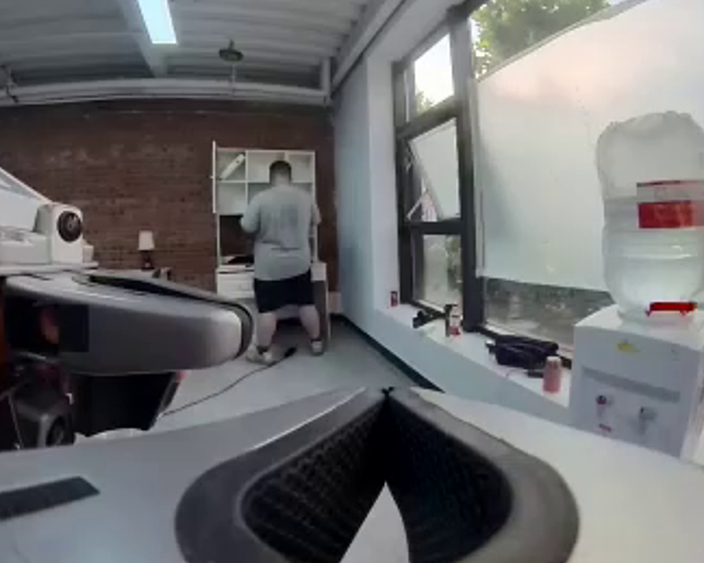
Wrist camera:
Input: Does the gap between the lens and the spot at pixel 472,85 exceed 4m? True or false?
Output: false
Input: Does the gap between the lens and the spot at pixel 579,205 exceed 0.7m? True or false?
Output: true
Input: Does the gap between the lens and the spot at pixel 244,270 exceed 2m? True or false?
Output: true
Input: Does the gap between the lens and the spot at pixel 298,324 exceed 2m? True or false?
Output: true
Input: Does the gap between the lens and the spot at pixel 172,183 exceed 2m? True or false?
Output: true
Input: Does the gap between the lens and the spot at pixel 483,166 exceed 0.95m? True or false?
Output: true
